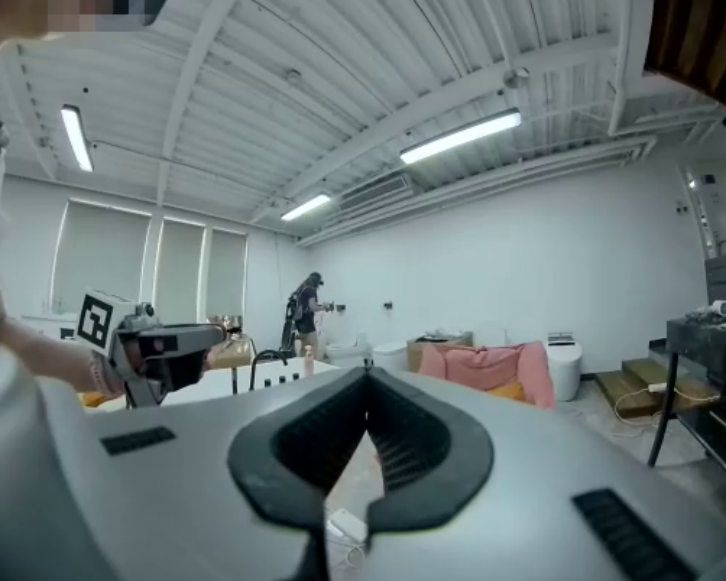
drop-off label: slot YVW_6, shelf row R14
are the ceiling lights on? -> Yes, they're lit.
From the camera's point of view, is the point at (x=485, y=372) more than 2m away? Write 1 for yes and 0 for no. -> 0
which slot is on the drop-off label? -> Slot YVW_6
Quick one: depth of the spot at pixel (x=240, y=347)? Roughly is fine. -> About 2.6m.
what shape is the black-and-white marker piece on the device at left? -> It looks like a cube with square faces.
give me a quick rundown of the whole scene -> It's a wide-angle view past a gripper's dark jaws into a white room with a ribbed ceiling and strip lights. A person in dark clothes stands near the far wall, and a hand-held device with a black-and-white marker is at the left. There's also a pink fabric item near the middle and a dark table or stand on the right.
